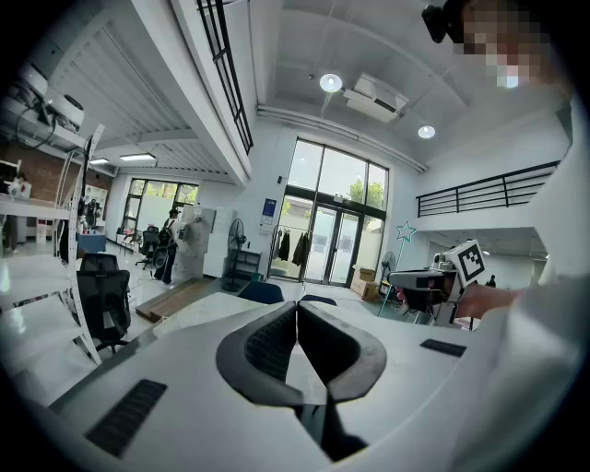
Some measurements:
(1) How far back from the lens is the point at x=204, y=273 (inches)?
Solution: Around 134.9in
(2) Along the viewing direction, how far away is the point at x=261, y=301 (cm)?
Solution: Around 122.9cm
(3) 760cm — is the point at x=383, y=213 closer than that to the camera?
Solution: Yes
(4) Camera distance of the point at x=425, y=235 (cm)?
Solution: Around 474.7cm
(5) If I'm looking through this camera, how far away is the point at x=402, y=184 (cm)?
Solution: Around 485.8cm
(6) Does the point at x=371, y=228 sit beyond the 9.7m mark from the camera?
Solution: No
